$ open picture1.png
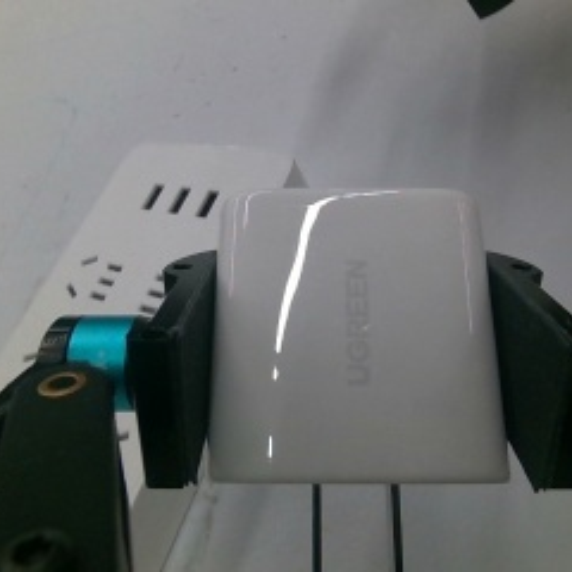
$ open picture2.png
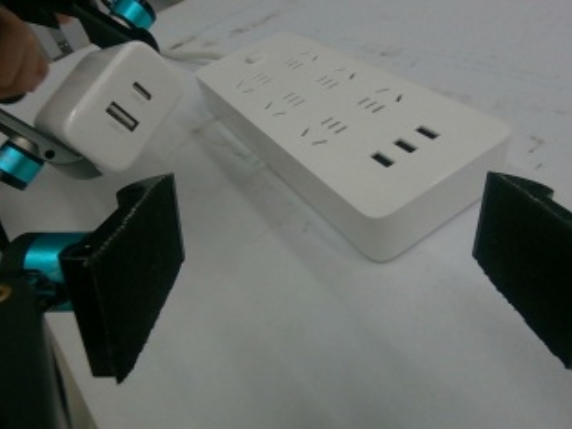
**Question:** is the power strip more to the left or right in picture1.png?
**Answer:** left

